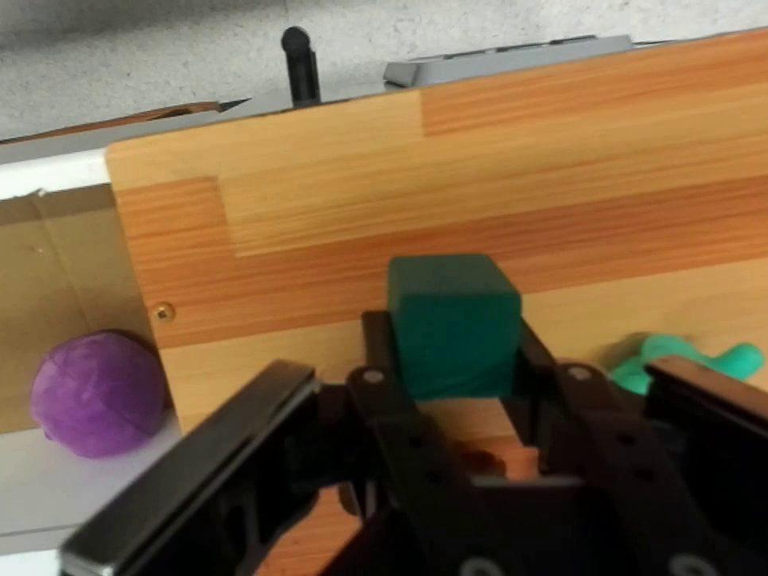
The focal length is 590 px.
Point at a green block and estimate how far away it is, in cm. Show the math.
Location: (452, 294)
Edges: (394, 329), (521, 324)
Apparent size = √((521 - 394)² + (329 - 324)²) = 127 px
Actual size ≈ 3.1 cm
Distance = focal length × actual size / apparent size = 590 × 3.1 / 127 = 14.4 cm
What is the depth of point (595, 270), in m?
0.21
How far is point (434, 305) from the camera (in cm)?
14.3
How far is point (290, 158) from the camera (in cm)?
19.7
